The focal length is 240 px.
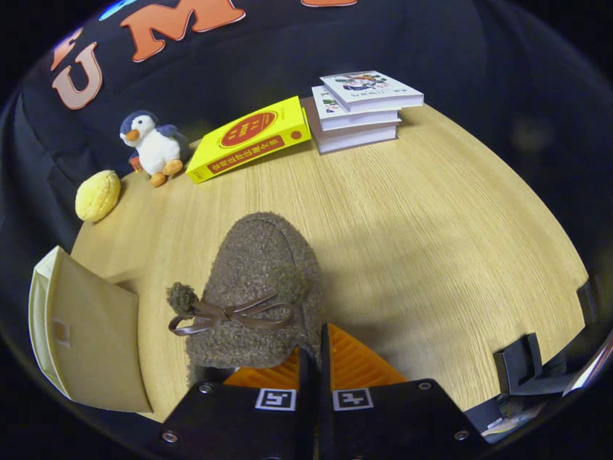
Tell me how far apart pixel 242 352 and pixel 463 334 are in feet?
0.70

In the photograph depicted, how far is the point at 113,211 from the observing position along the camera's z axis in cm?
50.5

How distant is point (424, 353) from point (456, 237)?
16.3 centimetres

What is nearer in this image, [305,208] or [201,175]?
[305,208]

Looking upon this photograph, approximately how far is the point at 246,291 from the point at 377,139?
375 mm

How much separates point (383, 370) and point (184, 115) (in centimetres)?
81.7

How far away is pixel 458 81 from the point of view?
0.48 m

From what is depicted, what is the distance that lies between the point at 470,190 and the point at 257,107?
61.0 centimetres

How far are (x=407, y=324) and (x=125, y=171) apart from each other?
983 mm

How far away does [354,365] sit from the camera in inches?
3.65

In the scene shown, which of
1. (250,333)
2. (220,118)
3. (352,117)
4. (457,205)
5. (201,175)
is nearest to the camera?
(250,333)

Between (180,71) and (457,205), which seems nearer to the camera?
(457,205)

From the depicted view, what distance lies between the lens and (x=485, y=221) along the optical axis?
0.25 metres

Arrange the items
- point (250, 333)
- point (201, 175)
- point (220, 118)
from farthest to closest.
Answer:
point (220, 118) → point (201, 175) → point (250, 333)

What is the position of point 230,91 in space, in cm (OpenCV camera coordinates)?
(-22.1, -45.7, 54.6)

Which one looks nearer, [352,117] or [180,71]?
[352,117]

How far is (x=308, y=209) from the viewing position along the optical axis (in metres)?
0.33

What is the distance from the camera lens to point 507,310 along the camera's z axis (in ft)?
0.57

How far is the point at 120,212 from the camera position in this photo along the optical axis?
1.602 ft

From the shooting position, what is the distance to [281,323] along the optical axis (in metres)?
0.11

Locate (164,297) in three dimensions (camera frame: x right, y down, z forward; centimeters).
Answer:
(-21.6, 11.6, 30.1)

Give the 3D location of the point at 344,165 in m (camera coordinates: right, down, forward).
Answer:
(0.062, -0.120, 0.370)

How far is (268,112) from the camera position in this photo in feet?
1.48
